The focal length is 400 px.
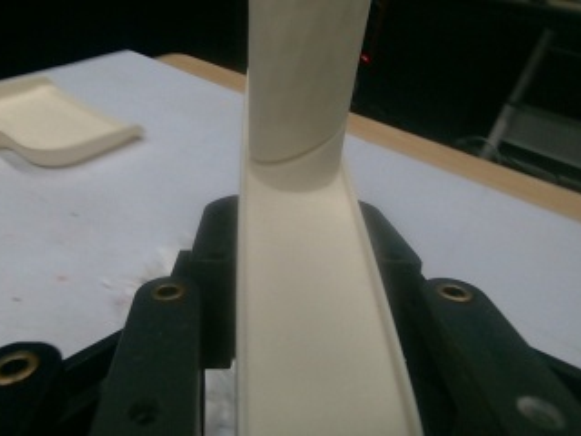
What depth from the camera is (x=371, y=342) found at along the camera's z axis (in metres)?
0.069

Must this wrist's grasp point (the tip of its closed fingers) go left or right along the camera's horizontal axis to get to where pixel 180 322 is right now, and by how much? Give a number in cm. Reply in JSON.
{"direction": "left", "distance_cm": 1.6}

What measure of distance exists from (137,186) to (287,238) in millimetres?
258

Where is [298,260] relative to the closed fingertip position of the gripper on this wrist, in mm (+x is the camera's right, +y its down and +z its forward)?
(3, 2, -31)

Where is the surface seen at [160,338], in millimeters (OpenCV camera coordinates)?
(-20, 19, 59)

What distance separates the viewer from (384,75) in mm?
1830

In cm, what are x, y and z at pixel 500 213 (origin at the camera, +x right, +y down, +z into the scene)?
(17.5, -0.4, 34.7)

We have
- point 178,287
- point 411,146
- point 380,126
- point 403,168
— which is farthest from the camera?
point 380,126

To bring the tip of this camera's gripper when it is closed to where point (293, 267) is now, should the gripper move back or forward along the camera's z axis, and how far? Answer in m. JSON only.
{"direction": "back", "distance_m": 0.032}

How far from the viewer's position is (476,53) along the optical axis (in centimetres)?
148.3

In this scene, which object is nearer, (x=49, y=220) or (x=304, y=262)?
(x=304, y=262)

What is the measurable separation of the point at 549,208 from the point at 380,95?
1603 millimetres

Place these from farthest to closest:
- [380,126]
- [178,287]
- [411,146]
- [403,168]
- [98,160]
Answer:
[380,126]
[411,146]
[403,168]
[98,160]
[178,287]

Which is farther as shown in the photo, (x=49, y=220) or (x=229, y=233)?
(x=49, y=220)

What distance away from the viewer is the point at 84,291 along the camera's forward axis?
0.223m

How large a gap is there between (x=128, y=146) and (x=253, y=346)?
335 millimetres

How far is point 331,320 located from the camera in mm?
72

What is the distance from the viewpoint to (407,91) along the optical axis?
1767mm

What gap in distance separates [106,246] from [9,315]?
6.9 cm

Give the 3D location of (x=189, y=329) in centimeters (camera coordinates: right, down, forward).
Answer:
(-1.6, 1.8, 6.1)

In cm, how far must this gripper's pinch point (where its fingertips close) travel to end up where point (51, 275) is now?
18.8

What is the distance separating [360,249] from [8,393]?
0.066m

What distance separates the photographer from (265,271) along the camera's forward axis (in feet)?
0.261

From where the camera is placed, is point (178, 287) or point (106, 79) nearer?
point (178, 287)

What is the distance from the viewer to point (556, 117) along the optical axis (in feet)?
4.646

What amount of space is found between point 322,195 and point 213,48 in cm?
146.6

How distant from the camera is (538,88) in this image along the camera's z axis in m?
1.400
